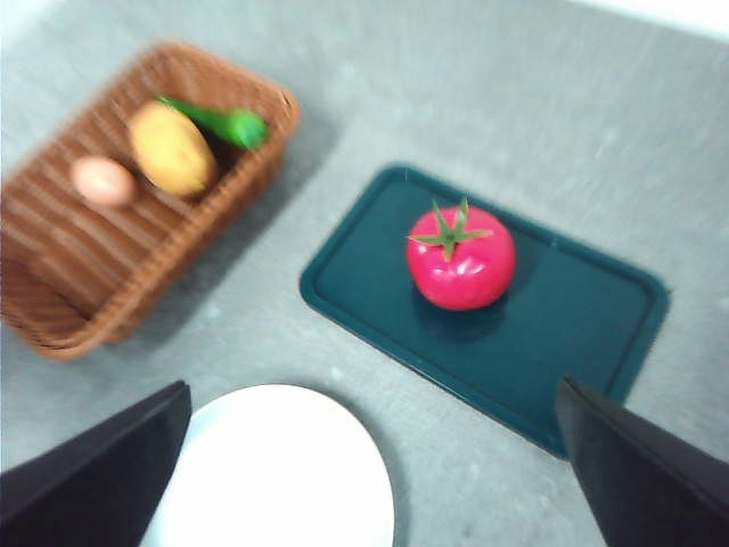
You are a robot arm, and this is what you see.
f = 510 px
**How far is it, along the gripper's heading, from the fingertips to the yellow potato? Answer in centimeters. A rough figure will do.**
~35 cm

**Left or right of the gripper: the yellow potato?**
left

**So is the tomato closer to the fingertips, or the green pepper?**
the tomato

**left or right of the jaws: the dark tray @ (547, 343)**
right

**Would the gripper still be short of the dark tray after advancing 40 cm in the direction it points? Write 1 for yes and 0 for no.**
0

**For the gripper to line up with the yellow potato, what vertical move in the end effector's frame is needed? Answer in centimeters. A rough figure will do.**
1 cm up

